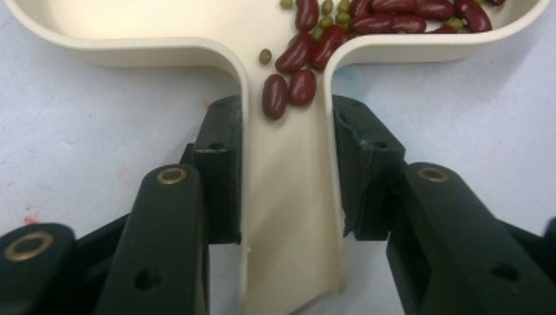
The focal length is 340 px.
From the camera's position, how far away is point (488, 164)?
113mm

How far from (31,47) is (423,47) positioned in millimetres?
131

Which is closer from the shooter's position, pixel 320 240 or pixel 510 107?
pixel 320 240

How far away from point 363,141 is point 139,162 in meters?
0.075

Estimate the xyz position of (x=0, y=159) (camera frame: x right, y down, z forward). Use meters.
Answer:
(-0.093, 0.001, 0.108)

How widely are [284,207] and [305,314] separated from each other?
3.0cm

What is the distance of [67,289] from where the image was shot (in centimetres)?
4.9

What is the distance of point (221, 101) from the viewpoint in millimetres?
89

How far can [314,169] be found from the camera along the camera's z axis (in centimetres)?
9.8

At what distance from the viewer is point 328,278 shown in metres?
0.093

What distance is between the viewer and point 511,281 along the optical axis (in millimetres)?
45

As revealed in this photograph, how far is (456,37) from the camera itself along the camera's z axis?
0.296 ft

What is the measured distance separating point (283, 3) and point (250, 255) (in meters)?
0.079

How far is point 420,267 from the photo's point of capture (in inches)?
2.42

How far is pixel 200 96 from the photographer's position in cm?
11.4

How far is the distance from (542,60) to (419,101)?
0.155ft

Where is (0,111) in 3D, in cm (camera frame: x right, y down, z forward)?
(-9.6, -1.6, 11.1)

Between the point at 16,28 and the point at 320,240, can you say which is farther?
the point at 16,28

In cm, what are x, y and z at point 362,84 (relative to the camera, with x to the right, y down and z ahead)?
(2.9, -2.5, 11.6)

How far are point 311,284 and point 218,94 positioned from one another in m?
0.065
